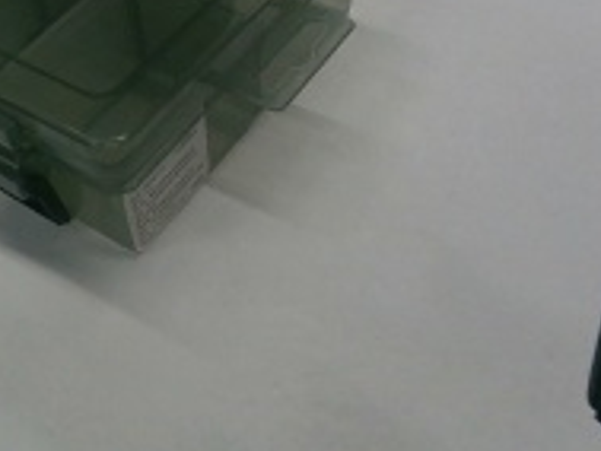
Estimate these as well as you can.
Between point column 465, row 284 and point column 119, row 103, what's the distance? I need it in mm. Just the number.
104
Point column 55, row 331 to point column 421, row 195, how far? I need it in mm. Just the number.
113
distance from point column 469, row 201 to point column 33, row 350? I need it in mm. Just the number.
131
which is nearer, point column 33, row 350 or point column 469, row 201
point column 33, row 350
